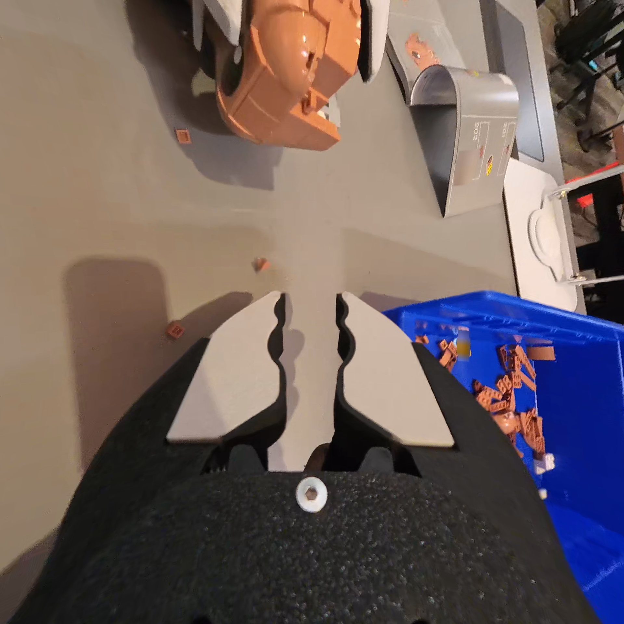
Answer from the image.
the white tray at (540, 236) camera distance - 14.7 in.
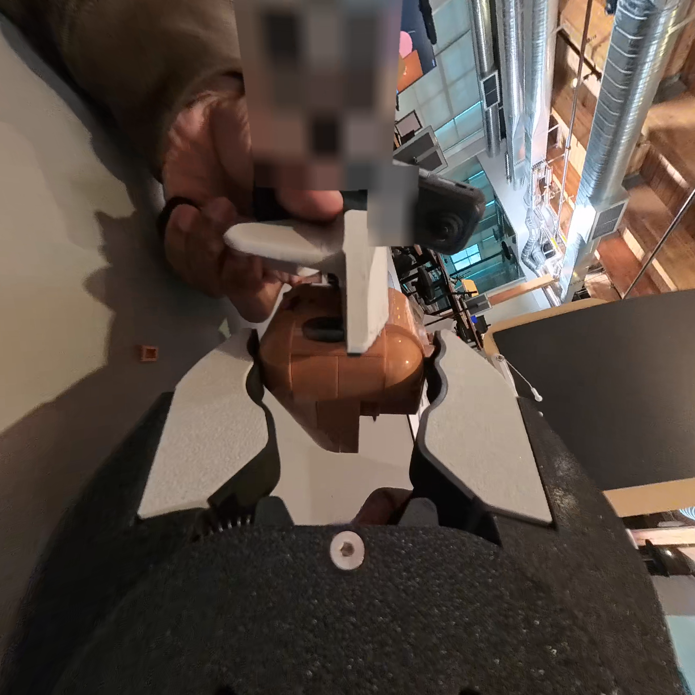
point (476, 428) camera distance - 3.1 in.
